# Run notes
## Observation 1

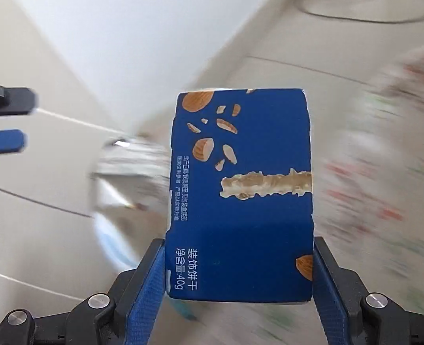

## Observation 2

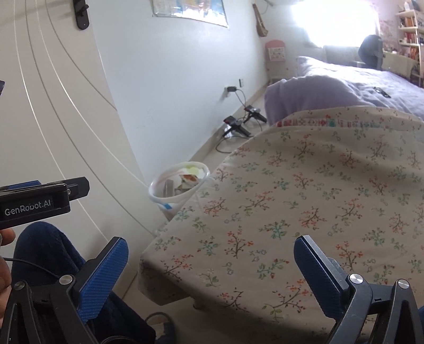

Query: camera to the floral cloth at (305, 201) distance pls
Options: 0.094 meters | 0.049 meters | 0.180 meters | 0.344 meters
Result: 0.344 meters
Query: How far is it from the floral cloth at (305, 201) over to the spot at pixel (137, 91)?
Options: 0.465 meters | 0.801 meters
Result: 0.801 meters
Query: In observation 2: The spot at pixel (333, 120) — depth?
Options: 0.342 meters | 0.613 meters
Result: 0.342 meters
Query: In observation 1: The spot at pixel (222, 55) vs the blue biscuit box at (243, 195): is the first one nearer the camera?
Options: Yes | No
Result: No
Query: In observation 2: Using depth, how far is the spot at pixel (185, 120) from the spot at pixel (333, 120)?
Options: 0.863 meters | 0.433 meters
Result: 0.863 meters
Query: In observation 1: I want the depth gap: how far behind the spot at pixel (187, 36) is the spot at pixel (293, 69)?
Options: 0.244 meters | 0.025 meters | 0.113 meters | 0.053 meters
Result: 0.113 meters
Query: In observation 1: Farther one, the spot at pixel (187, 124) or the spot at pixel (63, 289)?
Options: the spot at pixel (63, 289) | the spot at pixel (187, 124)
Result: the spot at pixel (63, 289)
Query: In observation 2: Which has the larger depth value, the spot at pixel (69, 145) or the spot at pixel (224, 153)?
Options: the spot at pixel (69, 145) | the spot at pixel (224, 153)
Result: the spot at pixel (224, 153)
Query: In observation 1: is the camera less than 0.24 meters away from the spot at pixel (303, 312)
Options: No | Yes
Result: Yes
